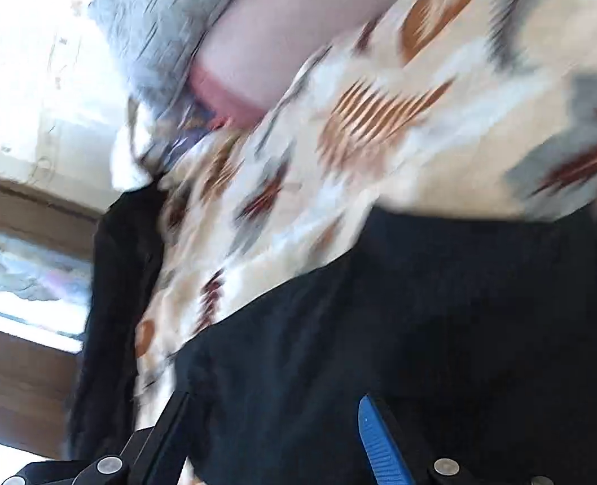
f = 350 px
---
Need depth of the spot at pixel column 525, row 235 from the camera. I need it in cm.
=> 14.6 centimeters.
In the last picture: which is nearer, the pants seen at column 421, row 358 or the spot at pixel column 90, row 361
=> The pants seen at column 421, row 358.
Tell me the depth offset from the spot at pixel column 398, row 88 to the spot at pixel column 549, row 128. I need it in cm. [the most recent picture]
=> -13.4 centimeters.
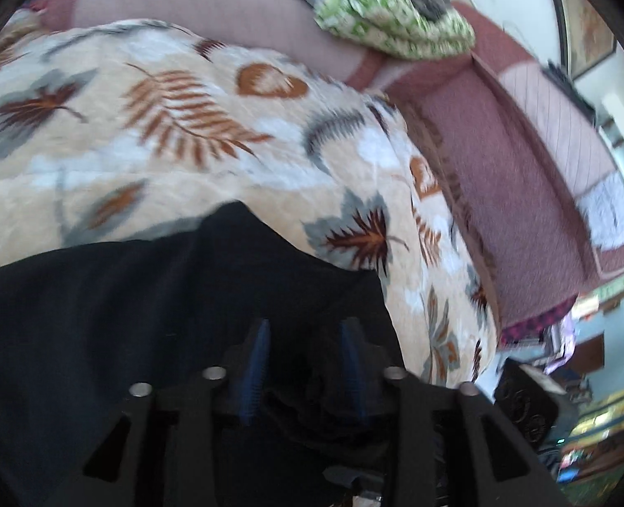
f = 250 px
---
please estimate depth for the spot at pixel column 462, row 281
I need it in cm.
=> 43.1 centimeters.
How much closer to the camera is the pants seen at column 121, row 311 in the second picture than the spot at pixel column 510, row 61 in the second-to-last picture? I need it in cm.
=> 10.2 centimeters.
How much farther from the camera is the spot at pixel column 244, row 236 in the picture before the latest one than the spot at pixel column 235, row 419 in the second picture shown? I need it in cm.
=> 38.2 centimeters.
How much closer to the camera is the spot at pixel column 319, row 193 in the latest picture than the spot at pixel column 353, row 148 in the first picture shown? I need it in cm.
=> 5.7 centimeters.
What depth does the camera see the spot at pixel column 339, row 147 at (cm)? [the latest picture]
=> 33.5 centimeters.
